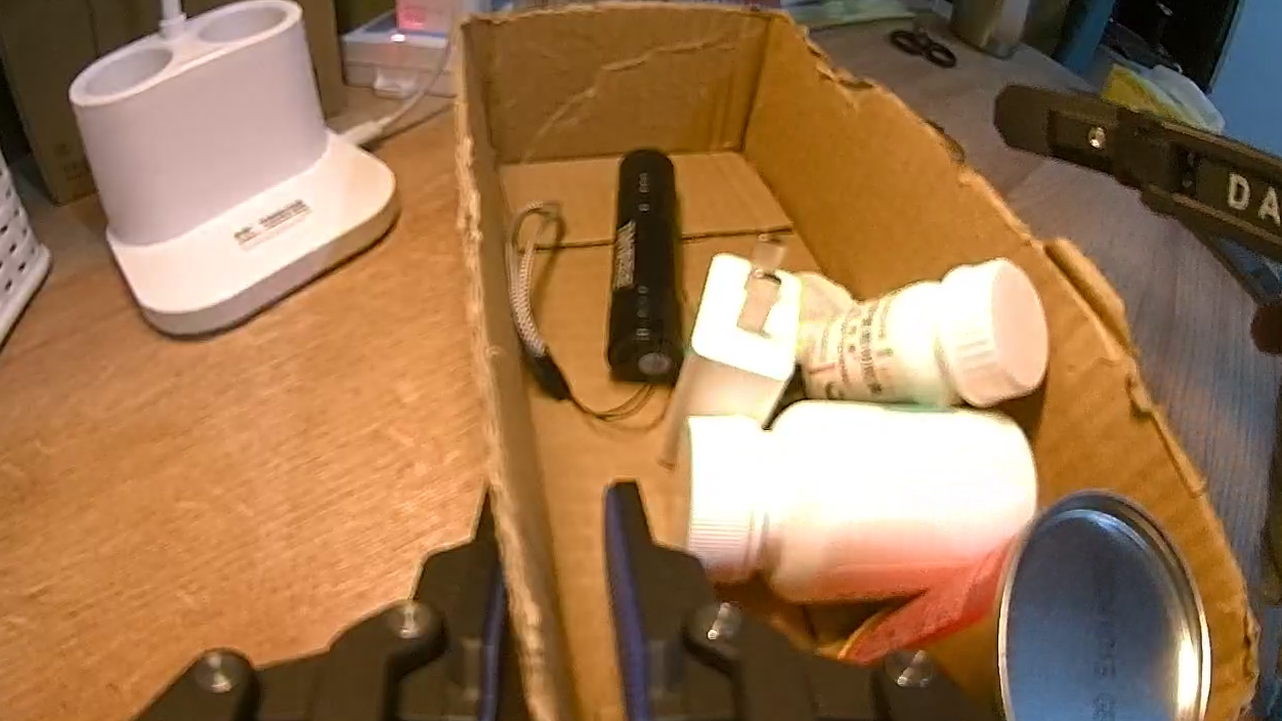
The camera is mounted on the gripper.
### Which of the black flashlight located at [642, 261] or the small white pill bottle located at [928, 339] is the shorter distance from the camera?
small white pill bottle

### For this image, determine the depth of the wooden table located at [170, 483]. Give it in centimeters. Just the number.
14.3

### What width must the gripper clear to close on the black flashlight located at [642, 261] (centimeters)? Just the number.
1.9

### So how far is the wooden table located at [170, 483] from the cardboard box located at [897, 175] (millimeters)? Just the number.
222

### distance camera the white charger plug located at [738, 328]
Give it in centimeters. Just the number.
12.7

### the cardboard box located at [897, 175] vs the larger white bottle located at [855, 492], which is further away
cardboard box

